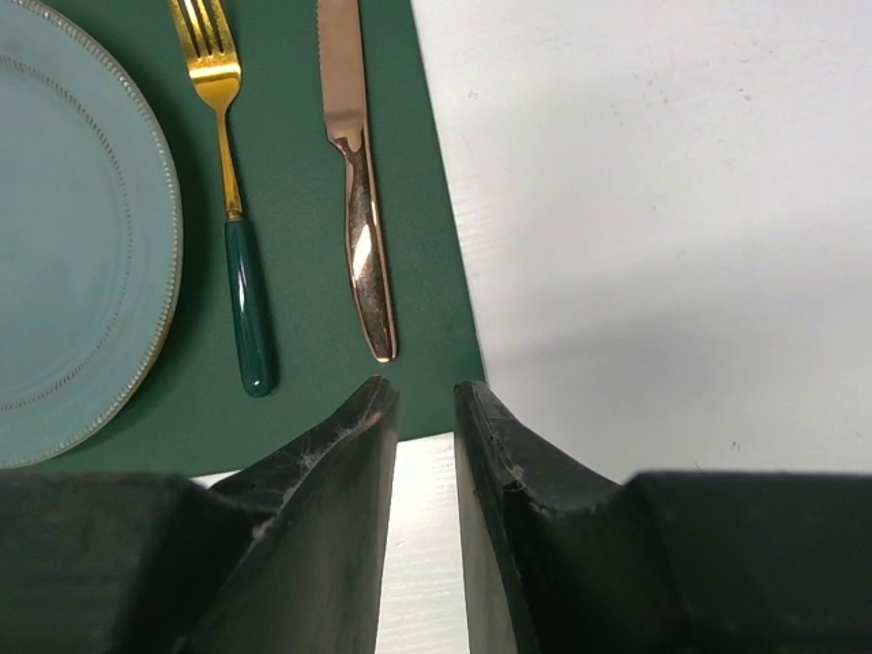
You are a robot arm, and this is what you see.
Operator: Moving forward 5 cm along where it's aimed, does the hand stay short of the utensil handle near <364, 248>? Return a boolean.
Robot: True
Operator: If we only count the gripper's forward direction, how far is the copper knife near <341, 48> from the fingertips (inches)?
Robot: 6.3 in
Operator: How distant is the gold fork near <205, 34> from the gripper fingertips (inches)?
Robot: 7.8 in
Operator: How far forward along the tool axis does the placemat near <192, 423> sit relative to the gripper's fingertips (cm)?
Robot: 4.7 cm
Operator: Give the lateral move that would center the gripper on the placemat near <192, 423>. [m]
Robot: 0.114 m to the left
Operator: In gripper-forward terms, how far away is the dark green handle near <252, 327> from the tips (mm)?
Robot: 72 mm
